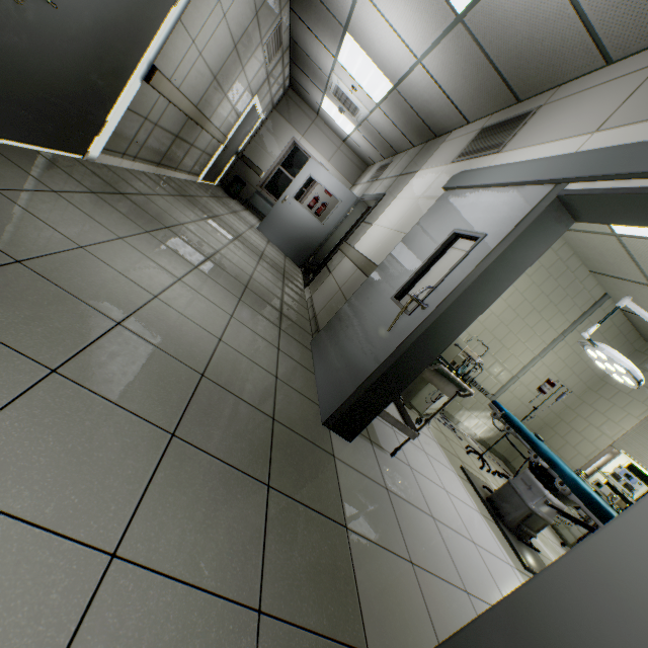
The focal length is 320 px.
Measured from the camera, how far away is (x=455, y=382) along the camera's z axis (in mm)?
2541

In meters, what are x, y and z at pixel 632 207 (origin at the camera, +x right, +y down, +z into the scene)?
(1.49, -0.57, 1.57)

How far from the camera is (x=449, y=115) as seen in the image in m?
4.41

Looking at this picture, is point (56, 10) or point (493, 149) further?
point (493, 149)

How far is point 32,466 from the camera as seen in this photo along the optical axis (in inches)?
36.9

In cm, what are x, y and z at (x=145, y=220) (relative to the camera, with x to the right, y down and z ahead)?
(-172, -100, 311)

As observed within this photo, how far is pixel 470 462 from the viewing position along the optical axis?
456cm

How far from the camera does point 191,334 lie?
2.09 metres

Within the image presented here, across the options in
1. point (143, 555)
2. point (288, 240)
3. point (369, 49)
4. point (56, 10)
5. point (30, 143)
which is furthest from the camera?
point (288, 240)

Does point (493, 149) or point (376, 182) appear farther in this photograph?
point (376, 182)

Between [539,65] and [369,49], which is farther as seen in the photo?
[369,49]

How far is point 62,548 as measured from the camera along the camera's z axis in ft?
2.76

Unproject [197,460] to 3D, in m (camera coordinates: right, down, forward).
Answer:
(-0.53, 0.57, 1.36)

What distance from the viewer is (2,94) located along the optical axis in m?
2.08

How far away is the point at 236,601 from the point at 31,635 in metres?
0.53

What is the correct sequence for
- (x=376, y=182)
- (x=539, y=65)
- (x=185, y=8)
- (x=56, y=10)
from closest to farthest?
(x=56, y=10), (x=539, y=65), (x=185, y=8), (x=376, y=182)

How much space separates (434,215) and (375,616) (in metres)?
2.96

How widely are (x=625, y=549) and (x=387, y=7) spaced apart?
193 inches

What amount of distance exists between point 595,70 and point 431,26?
5.56 ft

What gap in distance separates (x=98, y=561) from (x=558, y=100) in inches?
158

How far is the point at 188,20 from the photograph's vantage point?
3.24m

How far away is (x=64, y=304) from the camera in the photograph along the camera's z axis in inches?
59.9

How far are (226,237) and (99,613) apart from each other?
470 cm
